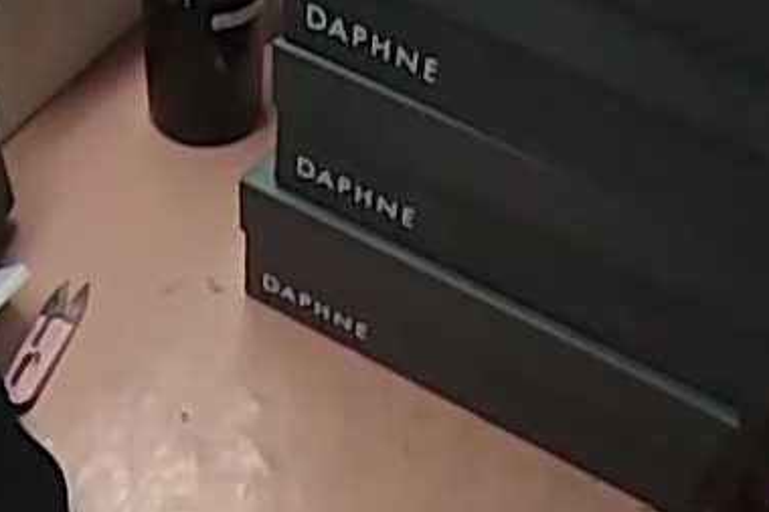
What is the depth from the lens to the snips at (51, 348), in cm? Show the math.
Opposite edges: (87, 282), (18, 413)
True size across the line of sight ~ 8.8 cm
Size in pixels = sqrt((87 - 18)**2 + (413 - 282)**2) = 148 px
Focal length ~ 1310 px
Distance from the camera = focal length * true size / size in pixels = 1310 * 8.8 / 148 = 77.9 cm
